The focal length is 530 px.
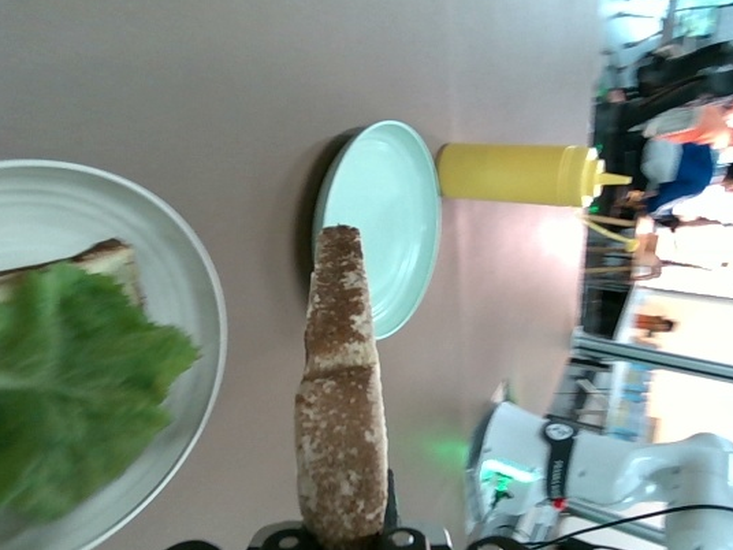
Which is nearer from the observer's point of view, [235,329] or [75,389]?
[75,389]

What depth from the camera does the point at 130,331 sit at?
286 mm

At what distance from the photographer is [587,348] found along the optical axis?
150.3 cm

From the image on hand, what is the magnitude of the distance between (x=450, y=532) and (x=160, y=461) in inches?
25.33

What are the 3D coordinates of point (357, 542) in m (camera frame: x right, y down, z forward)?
(-0.002, 0.059, 0.115)

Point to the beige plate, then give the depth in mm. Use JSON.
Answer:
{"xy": [185, 259], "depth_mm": 321}

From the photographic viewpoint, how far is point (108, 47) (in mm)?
290

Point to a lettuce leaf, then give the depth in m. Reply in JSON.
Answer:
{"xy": [47, 391], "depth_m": 0.248}

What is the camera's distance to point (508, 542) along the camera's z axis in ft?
0.36

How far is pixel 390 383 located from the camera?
0.59m

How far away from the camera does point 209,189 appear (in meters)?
0.35

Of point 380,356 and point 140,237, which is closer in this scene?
point 140,237

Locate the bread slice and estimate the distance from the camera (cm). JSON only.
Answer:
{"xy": [342, 417], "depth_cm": 12.0}

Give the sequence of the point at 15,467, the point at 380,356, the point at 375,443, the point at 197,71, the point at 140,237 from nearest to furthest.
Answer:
1. the point at 375,443
2. the point at 15,467
3. the point at 140,237
4. the point at 197,71
5. the point at 380,356

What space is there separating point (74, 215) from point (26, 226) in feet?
0.07

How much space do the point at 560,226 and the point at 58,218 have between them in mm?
1086

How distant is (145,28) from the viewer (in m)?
0.31

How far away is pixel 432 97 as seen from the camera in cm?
59.4

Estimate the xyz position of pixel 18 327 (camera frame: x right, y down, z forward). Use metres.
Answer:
(-0.151, 0.023, 0.236)

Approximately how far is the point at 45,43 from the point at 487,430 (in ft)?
2.78
